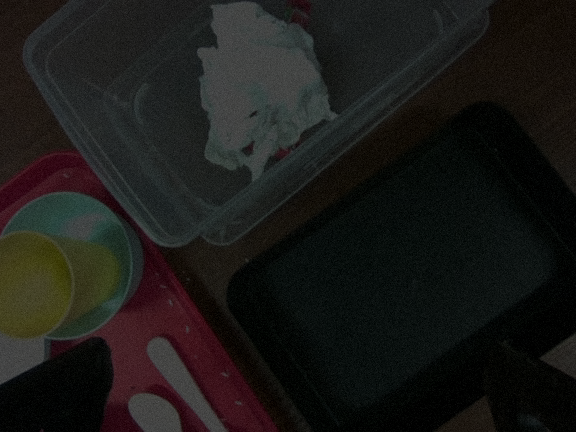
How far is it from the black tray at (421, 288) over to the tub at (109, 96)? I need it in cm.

33.1 cm

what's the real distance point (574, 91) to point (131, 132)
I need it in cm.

39.9 cm

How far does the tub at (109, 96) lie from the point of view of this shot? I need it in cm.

36.1 cm

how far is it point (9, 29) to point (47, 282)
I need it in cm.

26.5 cm

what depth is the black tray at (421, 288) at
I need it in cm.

33.6 cm

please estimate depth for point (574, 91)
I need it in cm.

33.2 cm

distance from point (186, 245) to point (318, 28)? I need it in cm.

23.3 cm

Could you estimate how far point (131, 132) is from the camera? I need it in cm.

36.3 cm

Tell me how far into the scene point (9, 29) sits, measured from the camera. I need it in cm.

39.1 cm

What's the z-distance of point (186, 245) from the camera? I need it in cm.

36.1 cm

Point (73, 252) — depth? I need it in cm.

29.0 cm

